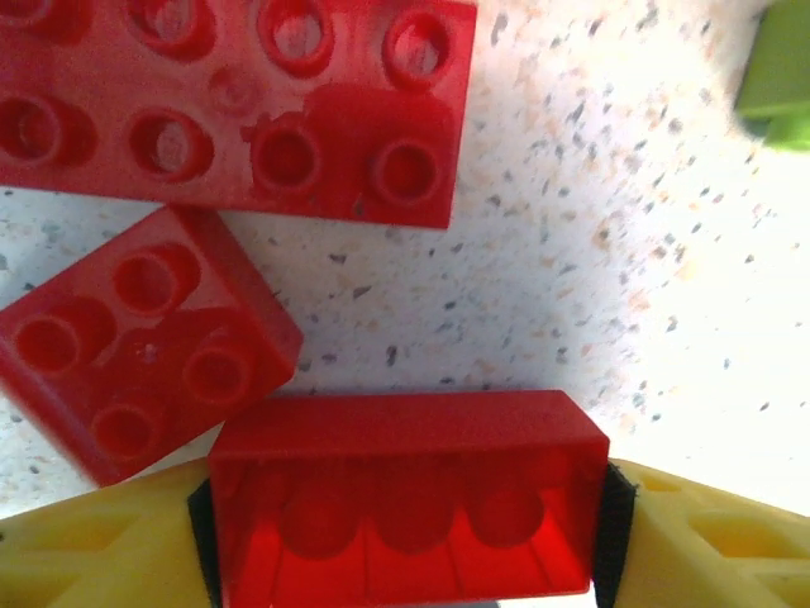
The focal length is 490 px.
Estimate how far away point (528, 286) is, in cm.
9.7
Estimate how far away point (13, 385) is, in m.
0.074
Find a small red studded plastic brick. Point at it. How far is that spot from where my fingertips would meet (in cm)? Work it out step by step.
Where the fingertips would meet: at (411, 484), depth ≈ 9.3 cm
Small red studded plastic brick: at (161, 335), depth ≈ 7.4 cm
Forward = object depth - fingertip depth = 7.4 - 9.3 = -1.9 cm
Right of the fingertips ≈ -3.8 cm
Down from the fingertips ≈ -2.9 cm
Straight-line distance = √(forward² + right² + down²) = √((-1.9)² + (-3.8)² + (-2.9)²) = 5.1 cm
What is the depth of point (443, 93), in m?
0.068
